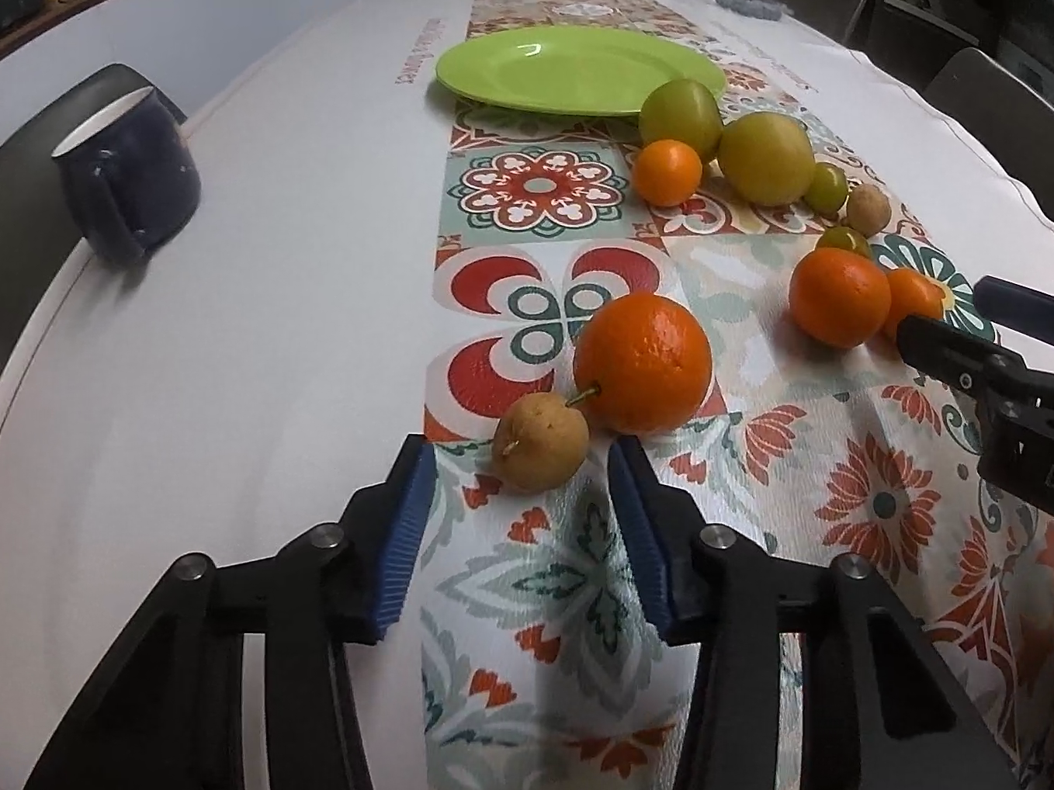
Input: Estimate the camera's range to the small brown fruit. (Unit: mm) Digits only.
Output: 121
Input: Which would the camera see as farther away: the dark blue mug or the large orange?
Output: dark blue mug
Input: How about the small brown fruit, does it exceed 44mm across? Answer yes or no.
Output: no
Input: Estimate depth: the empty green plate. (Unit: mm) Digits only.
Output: 353
